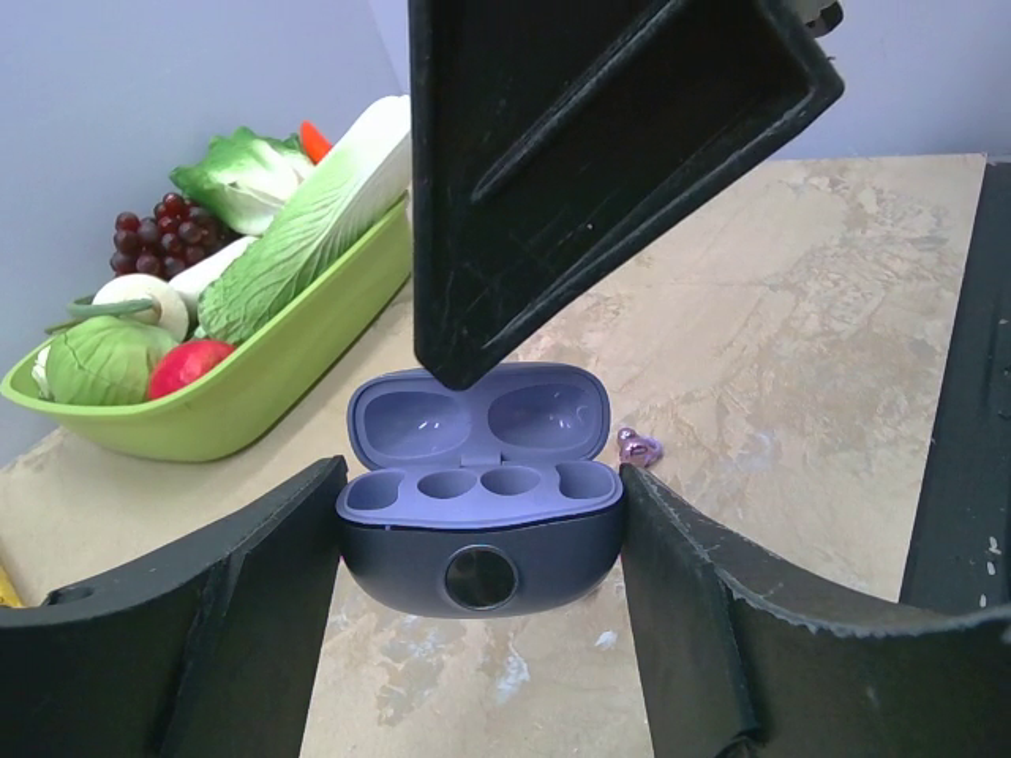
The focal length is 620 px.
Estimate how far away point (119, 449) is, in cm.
48.7
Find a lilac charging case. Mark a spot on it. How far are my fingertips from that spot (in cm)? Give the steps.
Where the fingertips would meet: pixel (481, 485), depth: about 14.8 cm
Lilac charging case: pixel (482, 512), depth: about 12.6 cm
Forward = object depth - fingertip depth = 12.6 - 14.8 = -2.2 cm
Right of the fingertips: about 0.1 cm
Down from the fingertips: about 0.2 cm
Distance = sqrt(forward^2 + right^2 + down^2) = sqrt((-2.2)^2 + 0.1^2 + 0.2^2) = 2.2 cm
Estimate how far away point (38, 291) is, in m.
0.57
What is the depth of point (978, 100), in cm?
53.8
